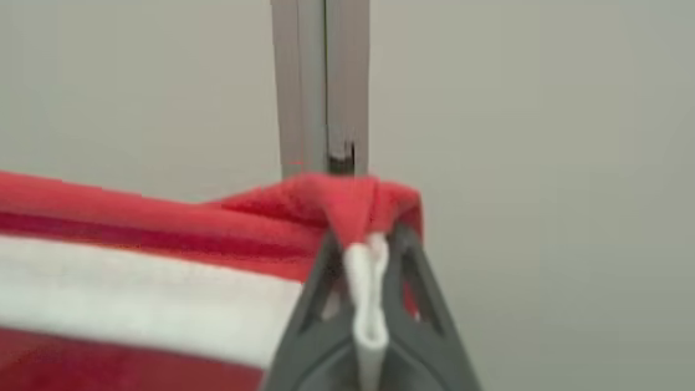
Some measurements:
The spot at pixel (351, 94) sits 0.435 m from the camera.
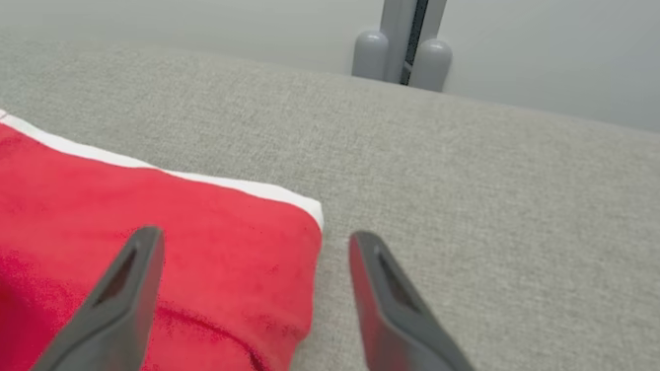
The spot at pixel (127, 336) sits 0.075 m from the camera.
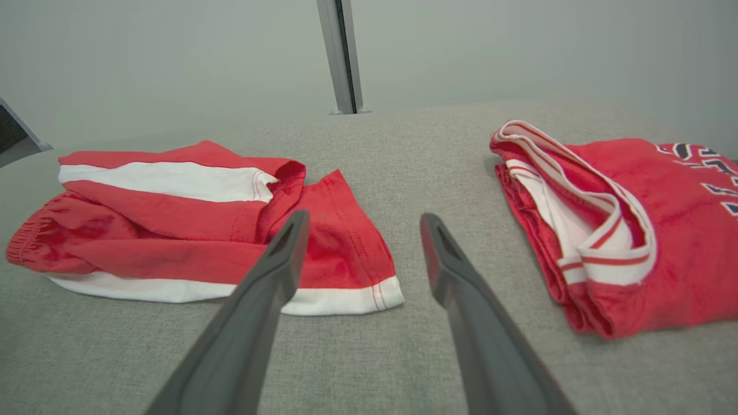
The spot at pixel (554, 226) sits 0.188 m from the camera.
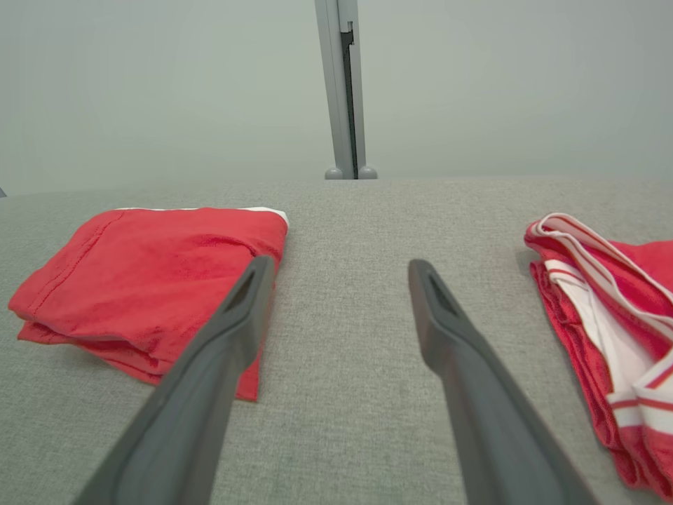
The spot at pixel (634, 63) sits 0.501 m from the camera.
